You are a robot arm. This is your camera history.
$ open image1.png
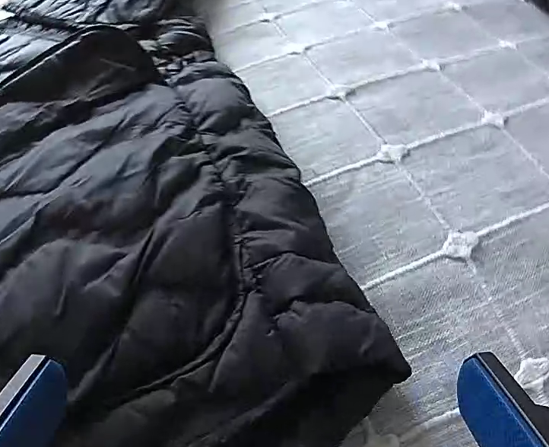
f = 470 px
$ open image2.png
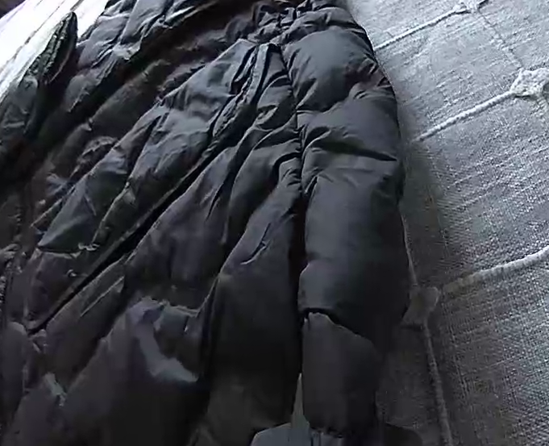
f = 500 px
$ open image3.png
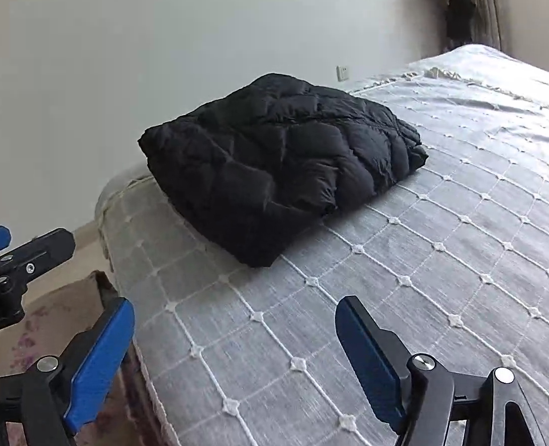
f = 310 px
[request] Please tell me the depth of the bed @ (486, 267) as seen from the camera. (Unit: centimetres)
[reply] Around 28.1 cm
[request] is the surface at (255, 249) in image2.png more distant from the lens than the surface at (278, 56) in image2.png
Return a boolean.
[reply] False
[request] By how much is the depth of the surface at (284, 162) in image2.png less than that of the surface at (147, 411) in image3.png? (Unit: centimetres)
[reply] 6.2 cm
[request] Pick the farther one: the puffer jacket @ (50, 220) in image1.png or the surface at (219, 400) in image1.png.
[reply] The puffer jacket @ (50, 220) in image1.png
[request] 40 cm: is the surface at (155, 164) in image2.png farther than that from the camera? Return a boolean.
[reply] False
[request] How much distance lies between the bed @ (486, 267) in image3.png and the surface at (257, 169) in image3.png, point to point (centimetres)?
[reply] Around 27.9 cm
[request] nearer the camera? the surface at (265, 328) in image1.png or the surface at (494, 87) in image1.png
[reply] The surface at (265, 328) in image1.png
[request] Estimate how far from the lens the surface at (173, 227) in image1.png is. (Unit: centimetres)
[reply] Around 21.4 cm
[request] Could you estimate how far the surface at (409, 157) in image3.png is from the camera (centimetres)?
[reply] Around 41.6 cm
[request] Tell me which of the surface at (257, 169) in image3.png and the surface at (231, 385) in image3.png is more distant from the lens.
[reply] The surface at (257, 169) in image3.png
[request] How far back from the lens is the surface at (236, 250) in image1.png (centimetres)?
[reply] Around 20.5 cm
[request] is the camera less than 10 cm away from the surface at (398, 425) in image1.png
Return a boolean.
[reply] False
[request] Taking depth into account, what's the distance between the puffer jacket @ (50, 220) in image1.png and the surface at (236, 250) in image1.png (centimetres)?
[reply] Around 11.2 cm
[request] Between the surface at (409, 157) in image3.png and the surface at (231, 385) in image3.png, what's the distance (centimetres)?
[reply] Around 37.1 cm
